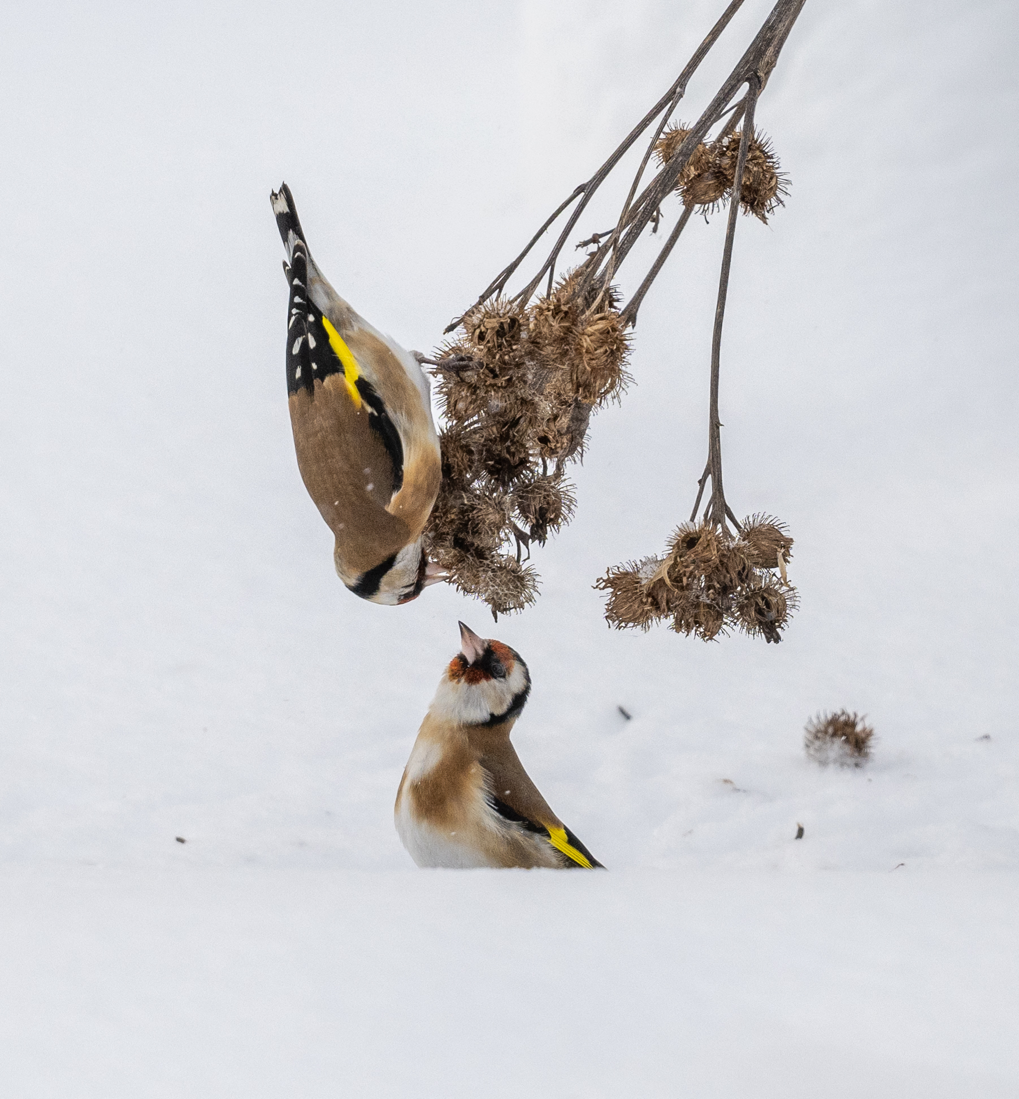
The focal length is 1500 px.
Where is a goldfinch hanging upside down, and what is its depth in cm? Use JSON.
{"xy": [358, 431], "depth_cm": 48.6}
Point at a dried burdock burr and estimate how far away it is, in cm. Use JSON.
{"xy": [599, 358], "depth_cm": 37.4}
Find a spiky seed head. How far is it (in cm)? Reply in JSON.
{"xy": [755, 175], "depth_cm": 42.3}
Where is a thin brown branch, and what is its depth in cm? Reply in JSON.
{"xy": [715, 419], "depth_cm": 39.2}
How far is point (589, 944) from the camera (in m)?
0.325
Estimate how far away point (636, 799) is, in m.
0.610
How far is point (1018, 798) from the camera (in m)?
0.592
